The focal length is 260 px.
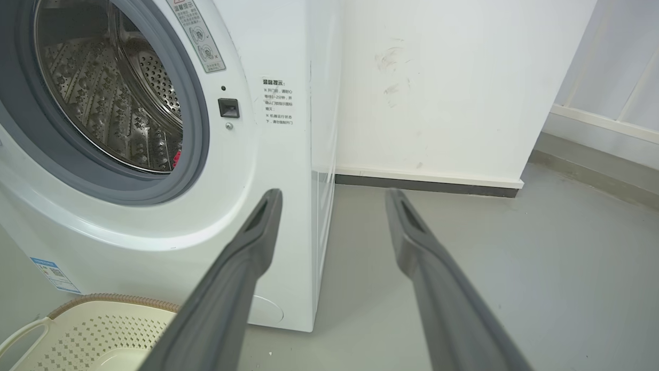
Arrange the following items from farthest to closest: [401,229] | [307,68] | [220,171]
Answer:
[220,171], [307,68], [401,229]

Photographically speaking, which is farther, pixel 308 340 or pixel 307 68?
pixel 308 340

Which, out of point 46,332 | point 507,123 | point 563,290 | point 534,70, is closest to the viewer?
point 46,332

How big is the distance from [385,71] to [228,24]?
0.654 meters

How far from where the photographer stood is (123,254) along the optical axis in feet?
1.502

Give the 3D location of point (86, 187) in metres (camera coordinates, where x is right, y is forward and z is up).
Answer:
(-0.388, 0.407, -0.003)

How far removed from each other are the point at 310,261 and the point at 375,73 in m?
0.634

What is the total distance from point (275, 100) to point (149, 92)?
2.150ft

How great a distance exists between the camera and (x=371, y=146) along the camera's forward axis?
94.2 centimetres

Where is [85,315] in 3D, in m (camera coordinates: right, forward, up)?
(-0.441, 0.456, -0.234)

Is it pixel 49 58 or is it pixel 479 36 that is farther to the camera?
pixel 479 36

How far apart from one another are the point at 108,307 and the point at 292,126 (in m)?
0.491

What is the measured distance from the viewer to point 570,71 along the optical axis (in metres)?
1.111

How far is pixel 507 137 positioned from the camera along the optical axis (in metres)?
0.853

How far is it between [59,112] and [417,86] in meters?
0.852

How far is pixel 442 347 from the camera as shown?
63mm

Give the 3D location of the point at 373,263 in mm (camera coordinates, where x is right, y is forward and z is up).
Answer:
(118, 723, -211)

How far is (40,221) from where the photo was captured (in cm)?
43.9

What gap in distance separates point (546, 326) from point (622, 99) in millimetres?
1159

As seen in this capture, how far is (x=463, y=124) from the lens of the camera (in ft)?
2.793

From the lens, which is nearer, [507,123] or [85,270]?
[85,270]

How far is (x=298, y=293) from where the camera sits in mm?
464

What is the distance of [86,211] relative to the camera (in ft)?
1.436
